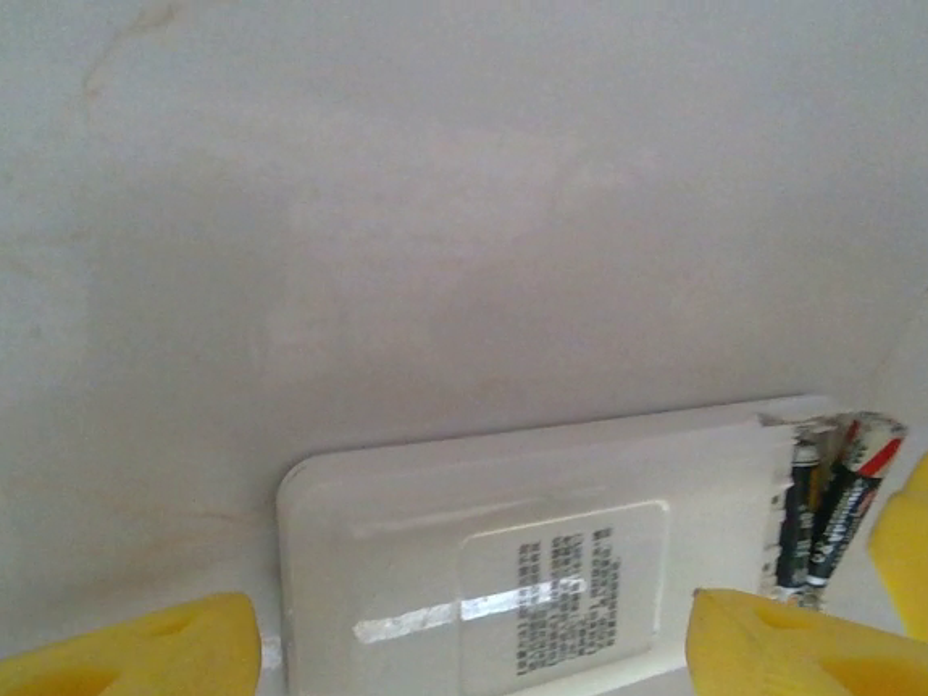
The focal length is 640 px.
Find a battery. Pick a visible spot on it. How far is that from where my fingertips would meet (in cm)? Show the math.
Where the fingertips would meet: at (472, 623), depth ≈ 9.4 cm
Battery: at (875, 436), depth ≈ 13.5 cm
Forward = object depth - fingertip depth = 13.5 - 9.4 = 4.1 cm
Right of the fingertips ≈ 8.7 cm
Down from the fingertips ≈ -2.4 cm
Straight-line distance = sqrt(forward^2 + right^2 + down^2) = sqrt(4.1^2 + 8.7^2 + (-2.4)^2) = 9.9 cm
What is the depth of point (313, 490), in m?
0.099
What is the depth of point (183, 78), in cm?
8.8
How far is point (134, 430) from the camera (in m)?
0.094
